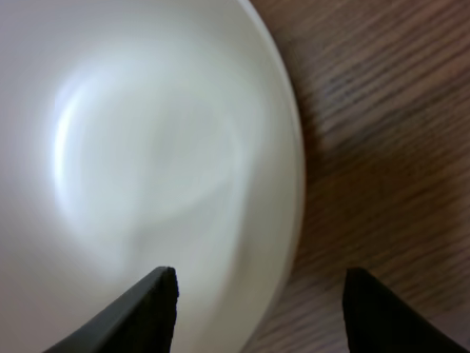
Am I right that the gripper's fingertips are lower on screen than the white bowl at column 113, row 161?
yes
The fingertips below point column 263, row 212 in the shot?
yes
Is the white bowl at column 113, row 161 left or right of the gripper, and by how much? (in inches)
left by 2.8 in
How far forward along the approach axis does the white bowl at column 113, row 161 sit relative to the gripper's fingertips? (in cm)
8.5 cm
